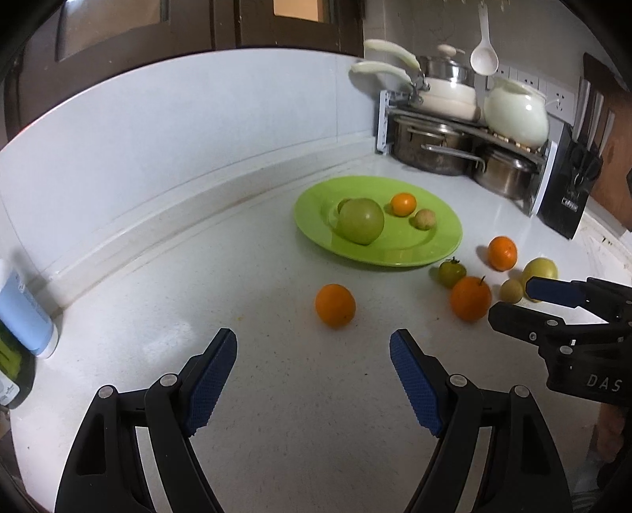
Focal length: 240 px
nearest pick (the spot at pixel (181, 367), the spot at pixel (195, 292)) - The spot at pixel (181, 367).
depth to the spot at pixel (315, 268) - 24.7 cm.
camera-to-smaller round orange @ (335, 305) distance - 18.0 cm.
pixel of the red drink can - Red drink can not visible.
